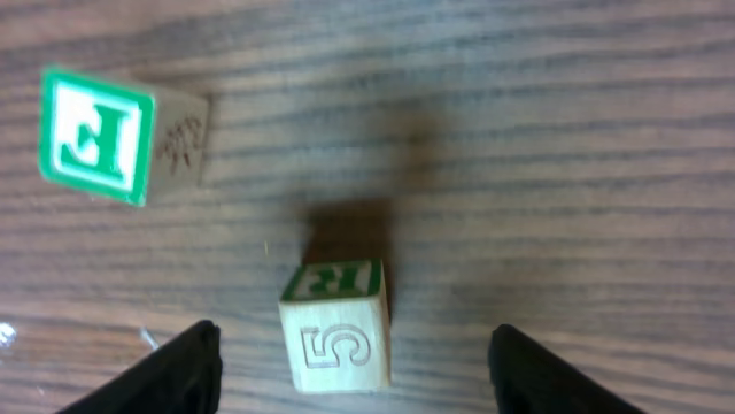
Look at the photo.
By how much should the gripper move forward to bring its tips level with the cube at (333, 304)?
11 mm from the fingertips.
